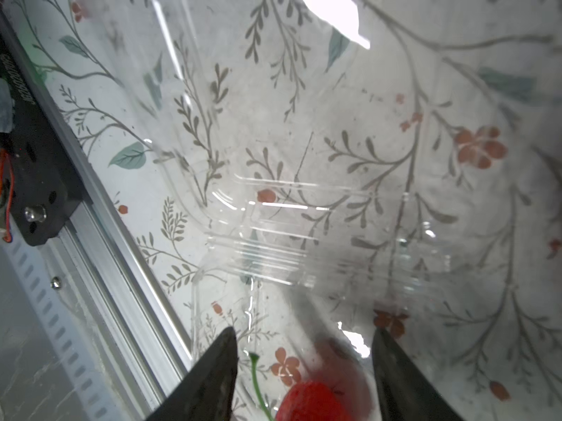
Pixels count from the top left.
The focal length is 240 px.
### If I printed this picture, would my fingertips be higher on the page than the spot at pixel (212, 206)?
No.

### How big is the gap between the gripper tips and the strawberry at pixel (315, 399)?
I estimate 0.036 metres.

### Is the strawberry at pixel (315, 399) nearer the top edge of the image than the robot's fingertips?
No.

